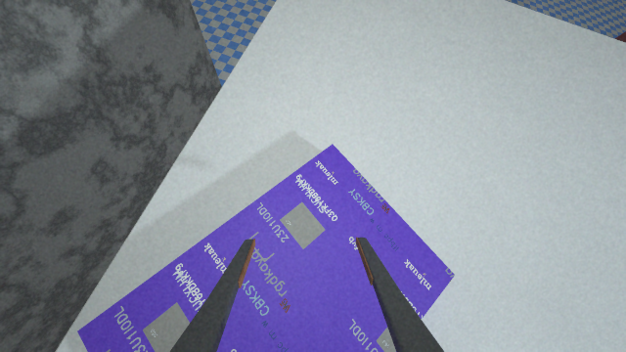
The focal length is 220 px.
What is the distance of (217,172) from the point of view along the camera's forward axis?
0.736ft

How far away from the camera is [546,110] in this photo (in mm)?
316

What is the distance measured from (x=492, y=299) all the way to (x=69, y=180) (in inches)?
29.84

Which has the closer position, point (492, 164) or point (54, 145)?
point (492, 164)

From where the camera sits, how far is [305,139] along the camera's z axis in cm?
25.1

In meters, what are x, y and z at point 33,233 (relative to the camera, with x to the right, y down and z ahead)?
(-0.564, 0.116, 0.437)

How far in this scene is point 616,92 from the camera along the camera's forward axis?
35.1 centimetres

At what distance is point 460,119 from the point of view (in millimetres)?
290

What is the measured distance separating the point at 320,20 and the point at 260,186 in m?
0.271

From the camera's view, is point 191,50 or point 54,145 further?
point 191,50

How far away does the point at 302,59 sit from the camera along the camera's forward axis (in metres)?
0.293

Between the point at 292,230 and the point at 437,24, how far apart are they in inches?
15.90

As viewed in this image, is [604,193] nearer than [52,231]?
Yes

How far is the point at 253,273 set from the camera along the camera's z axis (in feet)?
0.579

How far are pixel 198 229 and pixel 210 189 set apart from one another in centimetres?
4.0

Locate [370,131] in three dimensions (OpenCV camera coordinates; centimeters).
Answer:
(7.0, -5.5, 26.5)

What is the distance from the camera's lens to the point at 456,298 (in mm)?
210
